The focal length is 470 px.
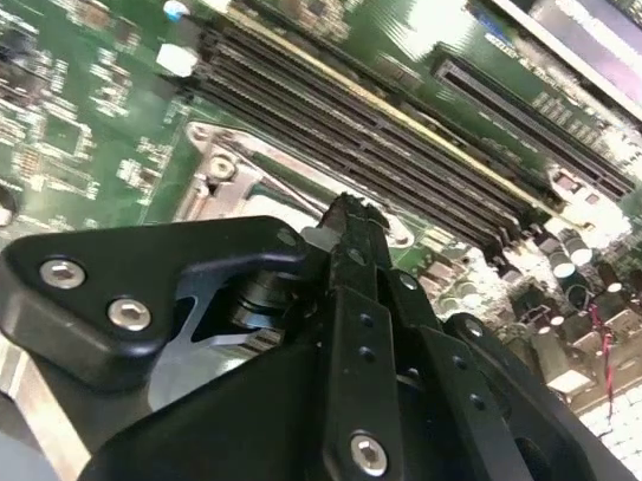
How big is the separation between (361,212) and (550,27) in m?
0.076

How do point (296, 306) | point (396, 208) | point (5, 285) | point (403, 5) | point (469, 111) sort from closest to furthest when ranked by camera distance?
point (5, 285)
point (296, 306)
point (403, 5)
point (469, 111)
point (396, 208)

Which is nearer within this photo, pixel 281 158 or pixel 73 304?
pixel 73 304

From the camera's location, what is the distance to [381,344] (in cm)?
8.6

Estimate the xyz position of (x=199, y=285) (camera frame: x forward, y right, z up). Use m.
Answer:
(0.090, -0.023, -0.009)

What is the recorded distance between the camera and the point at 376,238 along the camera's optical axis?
14.1 cm

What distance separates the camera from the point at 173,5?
141 mm

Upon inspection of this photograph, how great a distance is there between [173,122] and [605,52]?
13.9 cm

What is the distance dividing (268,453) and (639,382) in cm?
20.4

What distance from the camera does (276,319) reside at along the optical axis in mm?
110

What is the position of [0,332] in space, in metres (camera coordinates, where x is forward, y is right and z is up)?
(0.069, -0.048, -0.014)

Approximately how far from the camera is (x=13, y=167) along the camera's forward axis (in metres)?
0.190

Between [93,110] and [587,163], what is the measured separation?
0.179 meters

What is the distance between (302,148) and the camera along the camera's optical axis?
0.176m

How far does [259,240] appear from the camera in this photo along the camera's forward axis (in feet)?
0.341

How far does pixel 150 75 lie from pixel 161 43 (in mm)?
12

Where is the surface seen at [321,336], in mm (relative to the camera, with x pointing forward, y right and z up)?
(89, 0, -18)

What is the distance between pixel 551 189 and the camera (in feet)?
0.602

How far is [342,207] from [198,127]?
0.219 feet

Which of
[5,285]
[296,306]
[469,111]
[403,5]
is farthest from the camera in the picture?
[469,111]

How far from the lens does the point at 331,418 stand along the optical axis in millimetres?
65

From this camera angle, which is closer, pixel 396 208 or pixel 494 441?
pixel 494 441

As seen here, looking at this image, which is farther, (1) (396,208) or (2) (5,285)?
(1) (396,208)
